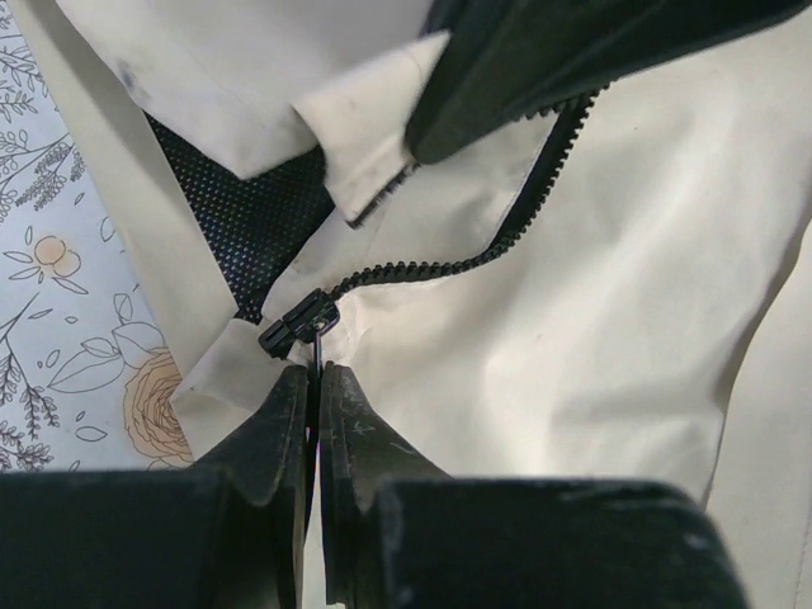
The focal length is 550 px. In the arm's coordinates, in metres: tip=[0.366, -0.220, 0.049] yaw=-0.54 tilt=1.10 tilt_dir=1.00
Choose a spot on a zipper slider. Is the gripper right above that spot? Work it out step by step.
Zipper slider: at (314, 316)
Spot straight below the gripper: (319, 388)
Offset right in the picture ≈ -0.003 m
Offset up in the picture ≈ 0.013 m
Picture right, in the arm's axes = (cos(yaw), sin(yaw)) = (cos(-0.54), sin(-0.54)) = (0.858, -0.514)
Picture up, in the arm's axes = (-sin(yaw), cos(yaw)) = (0.514, 0.858)
Move = offset right × picture right + offset up × picture up = -0.003 × (0.858, -0.514) + 0.013 × (0.514, 0.858) = (0.004, 0.013) m
New position = tip + move = (0.366, -0.220) + (0.004, 0.013) = (0.370, -0.207) m
Distance to move = √(0.004² + 0.013²) = 0.014 m
Lined up (within 0.02 m)? 0.014 < 0.02, so yes
